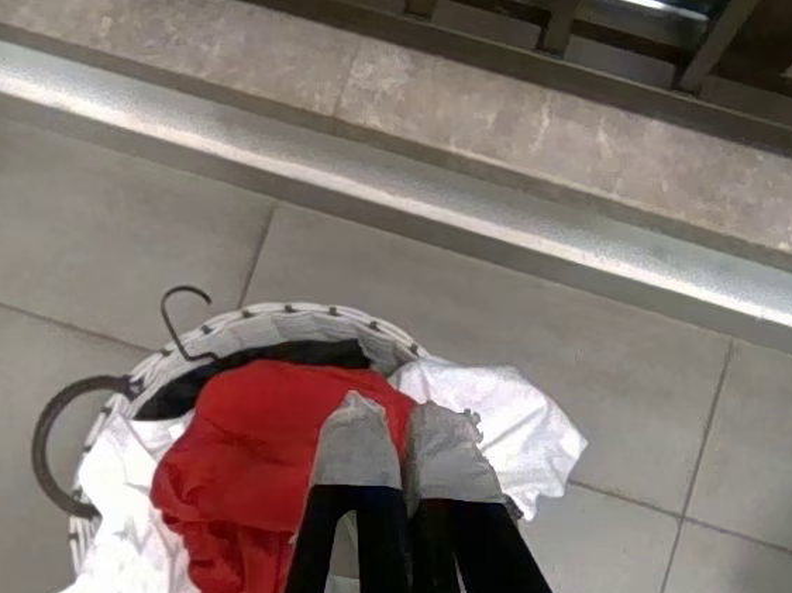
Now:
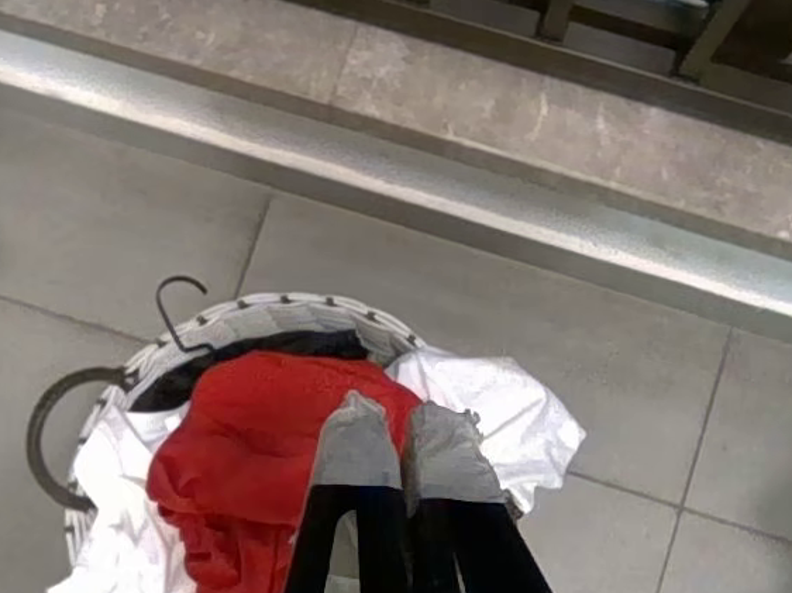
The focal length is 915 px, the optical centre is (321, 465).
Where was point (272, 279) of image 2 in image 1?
[276, 289]
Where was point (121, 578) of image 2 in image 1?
[125, 585]
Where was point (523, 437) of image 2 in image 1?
[525, 445]
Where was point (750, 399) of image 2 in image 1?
[751, 409]
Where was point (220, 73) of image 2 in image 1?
[225, 86]
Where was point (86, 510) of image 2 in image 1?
[91, 517]
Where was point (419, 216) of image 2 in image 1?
[422, 226]
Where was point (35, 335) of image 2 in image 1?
[40, 345]
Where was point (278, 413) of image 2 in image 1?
[281, 422]
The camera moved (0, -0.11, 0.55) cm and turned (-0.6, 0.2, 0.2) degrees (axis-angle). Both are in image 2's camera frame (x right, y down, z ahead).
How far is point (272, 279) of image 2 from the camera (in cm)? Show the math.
Match in image 1: (276, 289)
Lens distortion: small
Without the rotation = (276, 289) rotated by (0.6, -0.2, -0.2) degrees = (272, 279)
Parallax in x = 272 - 272 = 0 px, too small to triangulate
Depth by eye ≈ 114.4 cm
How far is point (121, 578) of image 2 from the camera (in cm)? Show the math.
Match in image 1: (125, 585)
Lens distortion: small
Without the rotation = (125, 585) rotated by (0.6, -0.2, -0.2) degrees = (122, 576)
Parallax in y = 576 - 578 = -2 px, too small to triangulate
Depth by eye ≈ 75.6 cm
